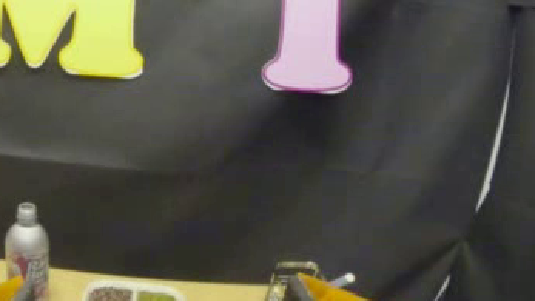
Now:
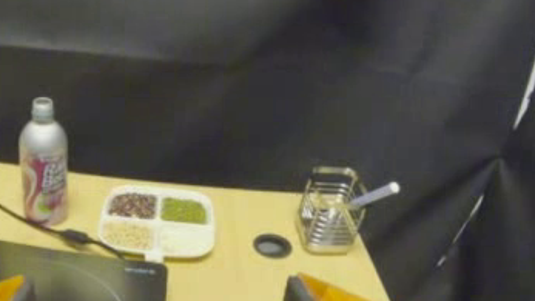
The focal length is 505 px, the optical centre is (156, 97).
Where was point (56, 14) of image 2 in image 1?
[37, 125]
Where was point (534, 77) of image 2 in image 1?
[492, 164]
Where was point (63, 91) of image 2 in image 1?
[45, 198]
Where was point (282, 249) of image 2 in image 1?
out of view
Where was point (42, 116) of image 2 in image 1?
[26, 219]
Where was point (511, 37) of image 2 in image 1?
[468, 128]
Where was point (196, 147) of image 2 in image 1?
[169, 245]
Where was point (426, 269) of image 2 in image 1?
out of view
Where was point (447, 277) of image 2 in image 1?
out of view
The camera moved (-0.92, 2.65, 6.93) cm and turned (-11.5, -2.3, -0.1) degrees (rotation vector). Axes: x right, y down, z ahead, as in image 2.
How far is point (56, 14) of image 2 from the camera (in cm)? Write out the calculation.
In image 1: (37, 125)
Lens distortion: too large to triangulate
Depth by eye ≈ 82.6 cm
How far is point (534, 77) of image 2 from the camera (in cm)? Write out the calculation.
In image 1: (492, 164)
Lens distortion: too large to triangulate
Depth by eye ≈ 77.1 cm
